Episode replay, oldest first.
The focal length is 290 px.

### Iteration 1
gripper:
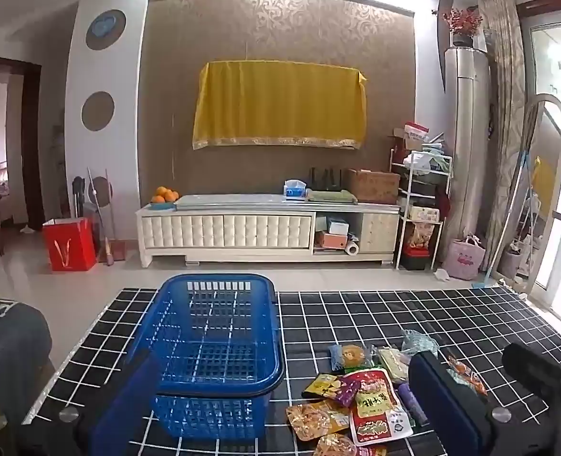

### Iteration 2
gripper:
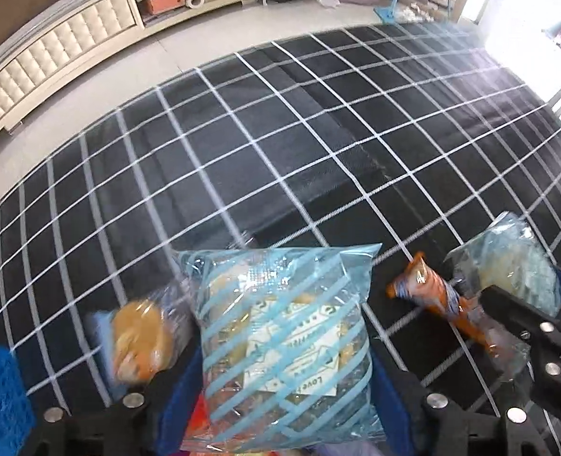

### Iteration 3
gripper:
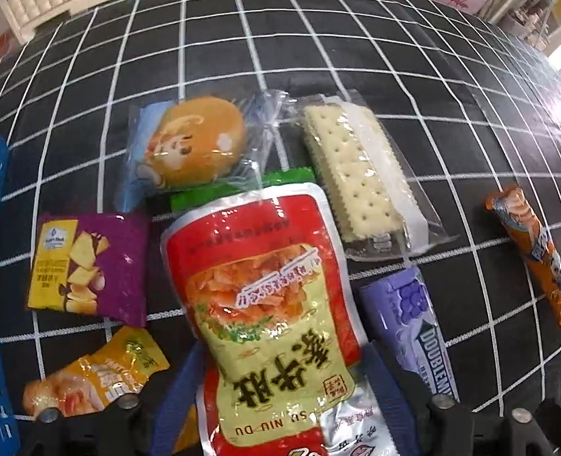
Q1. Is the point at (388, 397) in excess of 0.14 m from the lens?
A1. no

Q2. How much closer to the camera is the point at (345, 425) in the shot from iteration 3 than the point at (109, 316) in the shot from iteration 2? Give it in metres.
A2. 0.07 m

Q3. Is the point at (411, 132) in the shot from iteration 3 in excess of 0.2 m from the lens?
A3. no

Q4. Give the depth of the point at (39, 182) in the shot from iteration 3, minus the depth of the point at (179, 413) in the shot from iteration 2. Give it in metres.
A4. 0.05 m

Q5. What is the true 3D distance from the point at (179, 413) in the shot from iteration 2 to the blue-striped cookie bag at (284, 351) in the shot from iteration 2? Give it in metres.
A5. ~0.04 m

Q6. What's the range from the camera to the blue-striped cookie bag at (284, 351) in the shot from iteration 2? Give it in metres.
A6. ~0.08 m

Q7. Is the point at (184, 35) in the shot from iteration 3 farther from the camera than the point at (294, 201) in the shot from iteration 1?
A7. no

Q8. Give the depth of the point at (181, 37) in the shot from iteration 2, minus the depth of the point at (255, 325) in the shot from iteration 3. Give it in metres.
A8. 1.00 m

